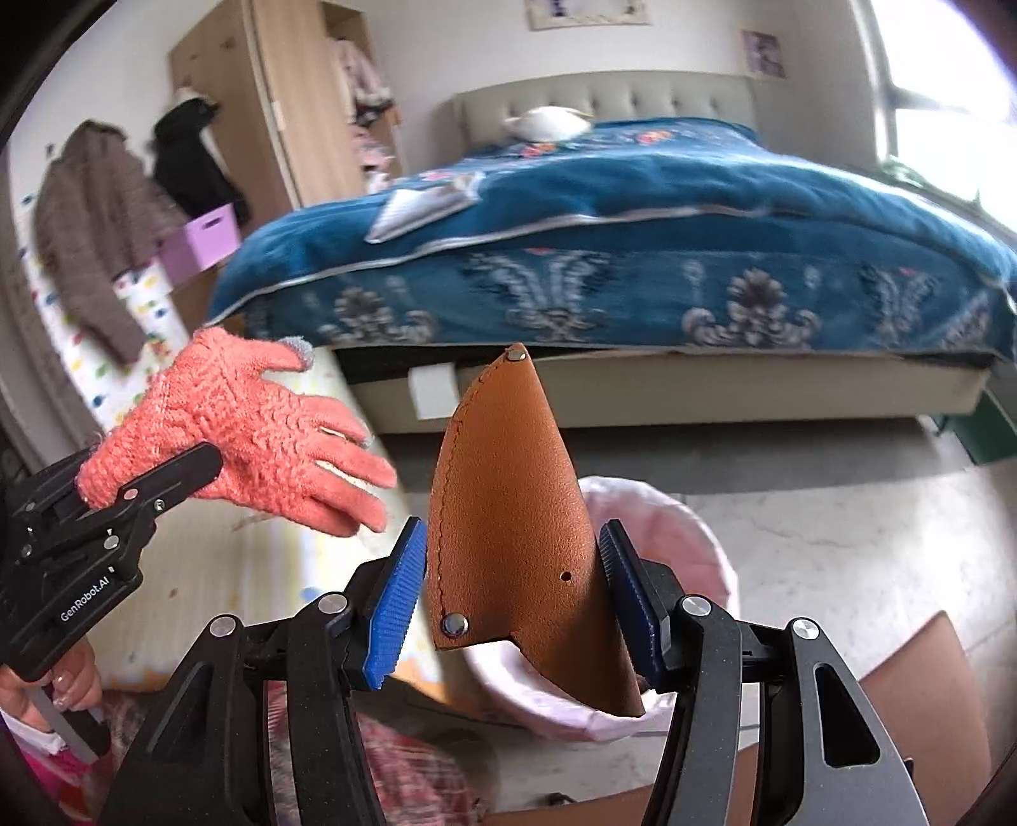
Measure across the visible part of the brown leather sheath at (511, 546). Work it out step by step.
Actual size ≈ 5.0 cm
Edges: (427, 569), (592, 525)
Size in the image = sqrt((592 - 427)^2 + (569 - 525)^2) = 171 px
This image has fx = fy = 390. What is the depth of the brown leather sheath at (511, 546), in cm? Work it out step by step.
Distance from the camera = focal length * actual size / size in the image = 390 * 5.0 / 171 = 11.4 cm
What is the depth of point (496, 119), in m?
1.722
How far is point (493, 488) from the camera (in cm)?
11.8
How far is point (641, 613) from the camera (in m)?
0.078
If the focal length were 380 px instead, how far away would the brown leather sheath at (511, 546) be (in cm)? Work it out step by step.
Distance from the camera = focal length * actual size / size in the image = 380 * 5.0 / 171 = 11.1 cm
